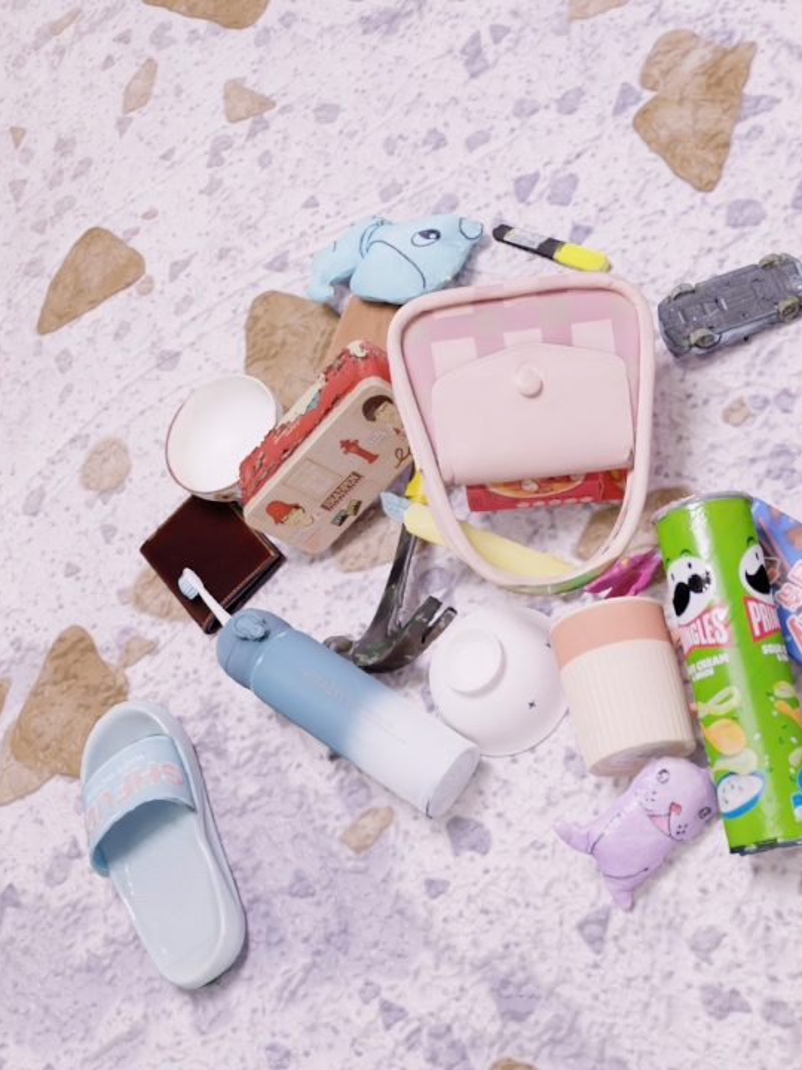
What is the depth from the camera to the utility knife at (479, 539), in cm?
103.1
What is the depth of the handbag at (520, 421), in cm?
98.8
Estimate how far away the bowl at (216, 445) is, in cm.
119.2
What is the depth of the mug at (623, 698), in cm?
95.9
